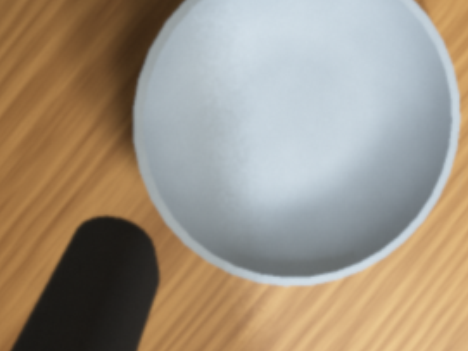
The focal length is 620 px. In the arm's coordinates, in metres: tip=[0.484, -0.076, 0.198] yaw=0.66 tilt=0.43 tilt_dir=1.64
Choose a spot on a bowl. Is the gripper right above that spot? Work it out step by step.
Bowl: pixel (296, 120)
Going straight down, the gripper lands at: (256, 123)
Offset right in the image ≈ 0.015 m
Offset up in the image ≈ 0.001 m
Image right, in the arm's axes = (cos(yaw), sin(yaw)) = (cos(0.66), sin(0.66)) = (0.790, 0.613)
Image up, in the arm's axes = (-sin(yaw), cos(yaw)) = (-0.613, 0.790)
Move = offset right · image right + offset up · image up = 0.015 · (0.790, 0.613) + 0.001 · (-0.613, 0.790) = (0.011, 0.010) m
New position = tip + move = (0.484, -0.076) + (0.011, 0.010) = (0.495, -0.066) m
Distance to move = √(0.011² + 0.010²) = 0.015 m
Lined up (within 0.02 m)? 0.015 < 0.02, so yes
